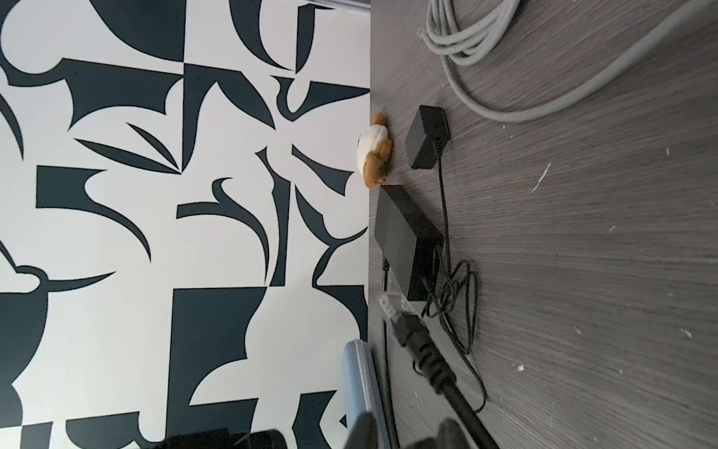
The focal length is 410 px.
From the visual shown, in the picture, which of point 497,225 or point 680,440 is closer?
point 680,440

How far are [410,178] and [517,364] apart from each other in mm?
255

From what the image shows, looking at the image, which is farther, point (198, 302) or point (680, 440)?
point (198, 302)

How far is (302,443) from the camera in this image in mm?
708

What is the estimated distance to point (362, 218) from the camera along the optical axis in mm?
734

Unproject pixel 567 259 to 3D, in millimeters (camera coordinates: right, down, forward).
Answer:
(118, 19, 217)

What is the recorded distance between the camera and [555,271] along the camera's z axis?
227 millimetres

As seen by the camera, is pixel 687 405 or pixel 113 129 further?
pixel 113 129

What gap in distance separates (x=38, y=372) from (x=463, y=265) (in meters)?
0.621

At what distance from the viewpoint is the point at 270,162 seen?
0.703 meters

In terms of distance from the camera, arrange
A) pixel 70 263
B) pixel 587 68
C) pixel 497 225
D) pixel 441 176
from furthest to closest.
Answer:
pixel 70 263 > pixel 441 176 > pixel 497 225 > pixel 587 68

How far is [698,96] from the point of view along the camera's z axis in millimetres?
145

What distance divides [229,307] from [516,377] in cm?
52.2

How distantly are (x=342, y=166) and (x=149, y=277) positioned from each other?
13.23 inches

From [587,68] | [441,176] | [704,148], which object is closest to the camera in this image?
[704,148]

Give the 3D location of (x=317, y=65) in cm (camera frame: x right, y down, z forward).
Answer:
(-6.8, -26.3, 72.3)

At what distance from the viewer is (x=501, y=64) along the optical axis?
0.285 m

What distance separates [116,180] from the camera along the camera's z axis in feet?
2.155

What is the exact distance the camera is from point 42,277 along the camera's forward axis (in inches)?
25.04

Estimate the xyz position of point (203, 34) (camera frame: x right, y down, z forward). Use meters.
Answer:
(-0.245, -0.288, 0.684)

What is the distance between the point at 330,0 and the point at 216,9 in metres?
0.186

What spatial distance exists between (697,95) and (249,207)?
63.2 centimetres

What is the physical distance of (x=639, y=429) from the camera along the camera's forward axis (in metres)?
0.172
